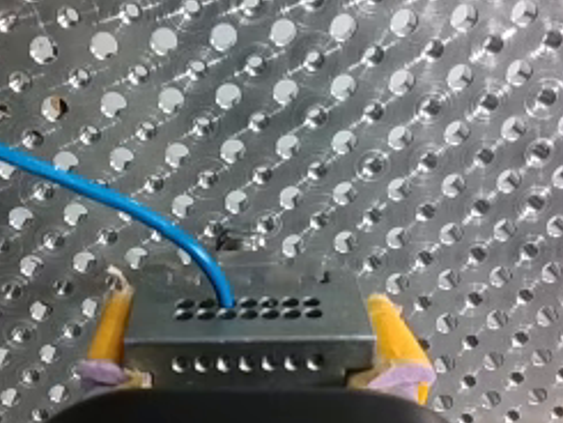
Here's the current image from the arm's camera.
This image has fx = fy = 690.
Q1. Camera distance of the spot at pixel (x=283, y=164)? Reply in plain English.
A1. The spot at pixel (x=283, y=164) sits about 24.9 cm away.

Q2. Can you tell how far the spot at pixel (x=338, y=104) is from the camera? Reply in plain English.
A2. It's roughly 24.2 cm from the lens.

Q3. Is the spot at pixel (x=508, y=359) nearer to the camera than the spot at pixel (x=116, y=113), or the other way round? Reply in plain English.
A3. The spot at pixel (x=116, y=113), it seems.

Q4. What is the Euclidean distance between the spot at pixel (x=283, y=164) and the spot at pixel (x=329, y=24)? Reply in plain English.
A4. Around 5.1 cm, point to point.

Q5. Judging from the image, how far is the spot at pixel (x=508, y=359) from the spot at pixel (x=338, y=104)? Reply in plain English.
A5. Close to 13.2 cm.

Q6. quick q: the spot at pixel (x=329, y=24) under 53 cm from the cam? (Y/N)
A6. Y

